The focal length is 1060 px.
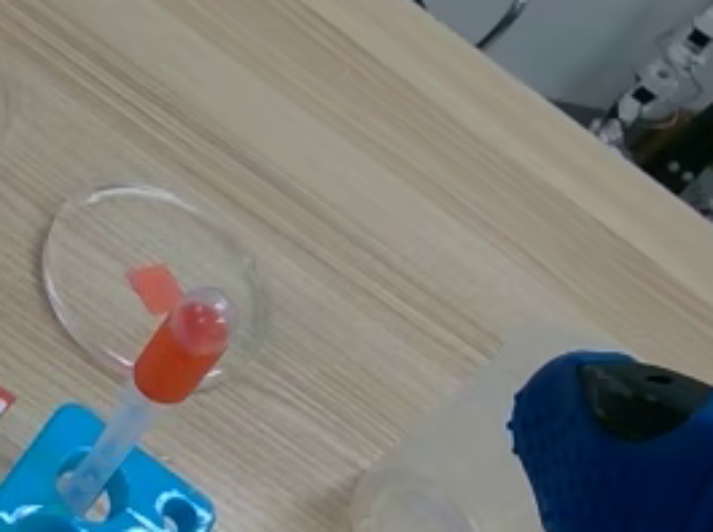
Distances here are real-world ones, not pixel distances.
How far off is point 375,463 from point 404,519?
34mm

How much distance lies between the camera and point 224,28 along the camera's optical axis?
519mm

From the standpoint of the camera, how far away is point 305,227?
0.465m

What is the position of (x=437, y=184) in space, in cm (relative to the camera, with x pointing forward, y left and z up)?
(53.6, -3.8, 4.0)

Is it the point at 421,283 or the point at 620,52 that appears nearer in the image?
the point at 421,283

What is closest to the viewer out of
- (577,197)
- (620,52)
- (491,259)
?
(491,259)

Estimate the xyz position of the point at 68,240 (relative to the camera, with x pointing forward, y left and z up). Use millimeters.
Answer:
(389, 108, 10)

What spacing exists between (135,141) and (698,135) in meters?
1.584

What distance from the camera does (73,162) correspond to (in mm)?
415

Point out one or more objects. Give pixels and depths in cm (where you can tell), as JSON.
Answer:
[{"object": "petri dish", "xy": [146, 272], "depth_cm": 40.1}, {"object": "clear cup", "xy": [447, 506]}, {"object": "dropper", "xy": [130, 415], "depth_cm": 21.2}]

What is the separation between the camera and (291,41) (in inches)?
21.32

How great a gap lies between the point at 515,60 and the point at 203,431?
5.405ft

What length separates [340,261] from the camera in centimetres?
46.4

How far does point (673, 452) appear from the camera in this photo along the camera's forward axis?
0.093 meters

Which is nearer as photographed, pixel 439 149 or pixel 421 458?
pixel 421 458

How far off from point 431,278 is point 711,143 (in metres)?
1.499

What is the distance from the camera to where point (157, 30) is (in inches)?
19.32

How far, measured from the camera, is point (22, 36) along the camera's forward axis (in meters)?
0.442
